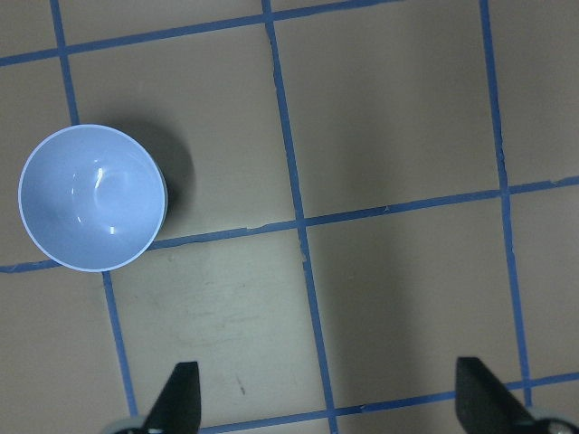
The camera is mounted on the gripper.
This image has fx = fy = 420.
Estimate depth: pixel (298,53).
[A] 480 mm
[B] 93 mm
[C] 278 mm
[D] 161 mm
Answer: [A] 480 mm
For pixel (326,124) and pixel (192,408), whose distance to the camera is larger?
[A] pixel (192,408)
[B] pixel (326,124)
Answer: [B] pixel (326,124)
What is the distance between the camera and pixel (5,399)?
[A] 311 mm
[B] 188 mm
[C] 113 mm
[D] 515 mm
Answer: [D] 515 mm
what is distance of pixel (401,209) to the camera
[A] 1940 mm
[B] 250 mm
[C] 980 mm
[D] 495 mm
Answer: [D] 495 mm
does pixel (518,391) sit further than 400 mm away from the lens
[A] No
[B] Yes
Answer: [B] Yes
